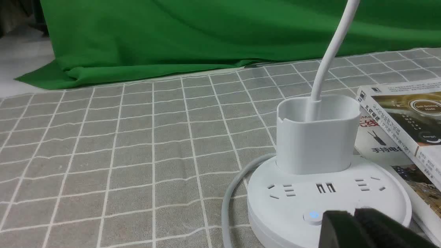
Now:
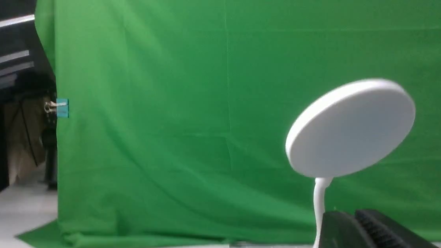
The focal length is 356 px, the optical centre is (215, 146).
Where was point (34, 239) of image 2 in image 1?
[35, 80]
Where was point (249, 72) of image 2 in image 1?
out of view
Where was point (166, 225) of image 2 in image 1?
[173, 51]
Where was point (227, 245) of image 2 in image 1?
[241, 67]
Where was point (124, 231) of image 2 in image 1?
[128, 61]
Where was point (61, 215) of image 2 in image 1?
[57, 49]
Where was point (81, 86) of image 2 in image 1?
out of view
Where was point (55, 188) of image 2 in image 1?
[50, 34]
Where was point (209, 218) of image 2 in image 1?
[220, 38]
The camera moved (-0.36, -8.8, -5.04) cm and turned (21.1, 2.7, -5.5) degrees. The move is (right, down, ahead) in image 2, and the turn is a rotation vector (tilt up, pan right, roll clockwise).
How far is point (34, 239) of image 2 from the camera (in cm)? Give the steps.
In image 1: (35, 80)
Lens distortion: small
With the camera's turn undone = (35, 80) rotated by (-21.1, -2.7, 5.5) degrees = (16, 194)
Shift in y = 194 - 239 = -45 px
Pixels from centre = 194 - 146 = 48 px
Depth = (focal length * move down - pixels from centre * move ahead) / shift = (356 * (-8.8) - 48 * (-5.04)) / (-45) = (-3132.8 - (-241.92)) / (-45) = -2890.88 / (-45) = 64.2 cm
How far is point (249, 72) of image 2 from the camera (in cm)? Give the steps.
In image 1: out of view, so can't triangulate
Depth by eye ~ 61.4 cm
